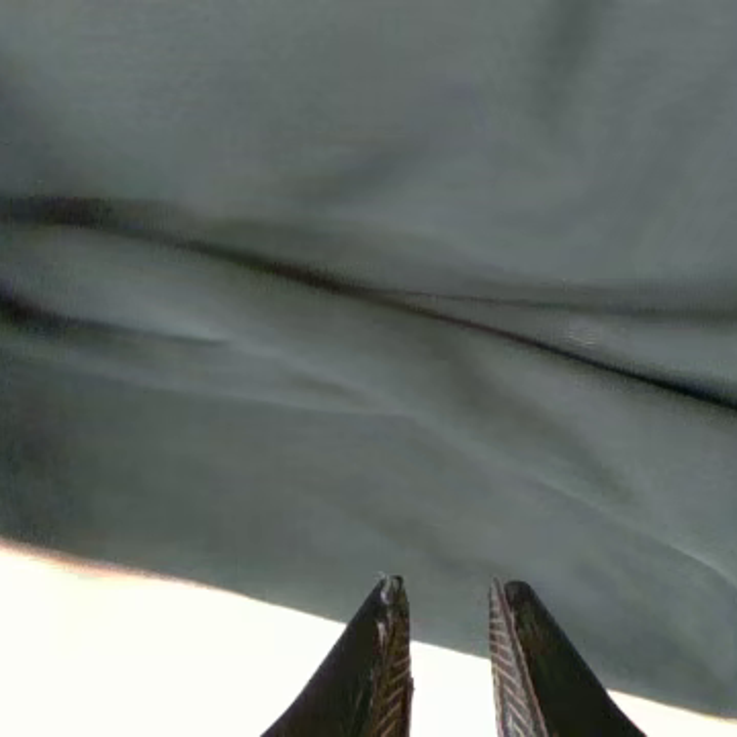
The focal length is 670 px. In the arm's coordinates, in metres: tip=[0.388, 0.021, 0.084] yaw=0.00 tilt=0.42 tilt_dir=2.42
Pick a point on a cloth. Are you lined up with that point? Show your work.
Cloth: at (451, 293)
Going straight down, the gripper lands at: (573, 443)
Offset right in the picture: about -0.037 m
Offset up in the picture: about 0.040 m
Picture right, in the arm's axes = (cos(yaw), sin(yaw)) = (cos(0.00), sin(0.00)) = (1.000, 0.000)
Picture up, in the arm's axes = (-sin(yaw), cos(yaw)) = (0.000, 1.000)
Move = offset right * picture right + offset up * picture up = -0.037 * (1.000, 0.000) + 0.040 * (0.000, 1.000) = (-0.037, 0.040) m
New position = tip + move = (0.388, 0.021) + (-0.037, 0.040) = (0.351, 0.061) m
Length of the move = sqrt((-0.037)^2 + 0.040^2) = 0.054 m
Lined up (within 0.02 m)? 0.054 >= 0.02, so no
